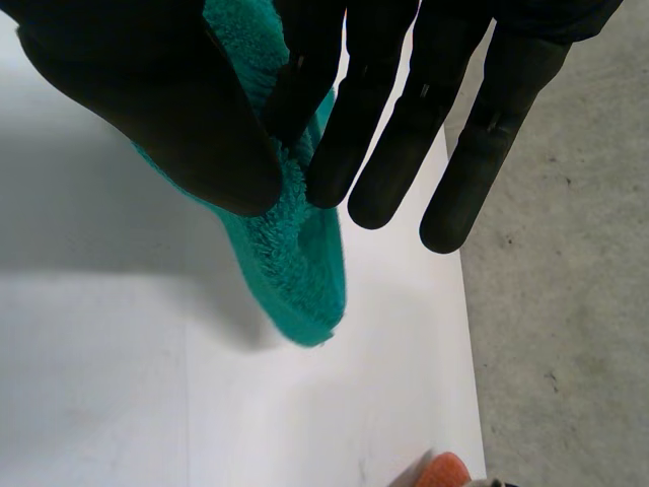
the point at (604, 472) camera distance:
52.6 cm
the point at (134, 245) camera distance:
17.5 cm
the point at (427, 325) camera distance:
46.6 cm
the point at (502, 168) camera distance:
63.0 cm
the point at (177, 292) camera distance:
18.9 cm
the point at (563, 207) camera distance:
57.9 cm
